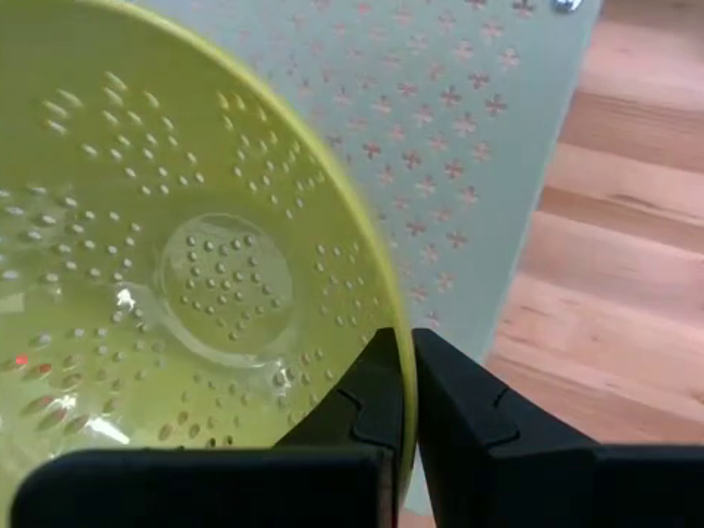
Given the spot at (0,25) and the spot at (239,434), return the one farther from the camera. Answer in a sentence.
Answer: Out of the spot at (0,25) and the spot at (239,434), the one further from the camera is the spot at (239,434).
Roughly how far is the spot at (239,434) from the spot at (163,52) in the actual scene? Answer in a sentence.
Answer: The real-world distance between the spot at (239,434) and the spot at (163,52) is approximately 10.7 centimeters.
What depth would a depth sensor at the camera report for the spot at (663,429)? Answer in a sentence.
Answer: From the viewpoint of this photo, the spot at (663,429) is 29.9 centimeters away.
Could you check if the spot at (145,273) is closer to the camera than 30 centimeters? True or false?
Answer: True
